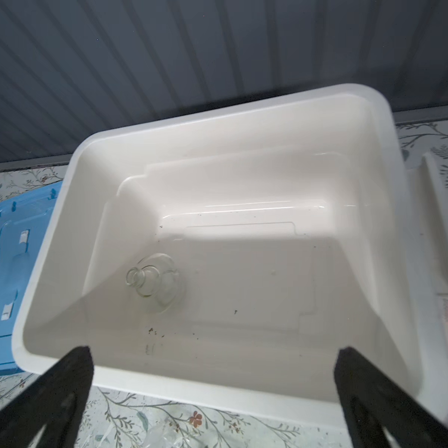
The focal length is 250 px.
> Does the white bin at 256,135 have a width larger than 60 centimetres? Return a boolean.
false
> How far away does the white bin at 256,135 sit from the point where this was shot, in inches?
about 10.6 inches
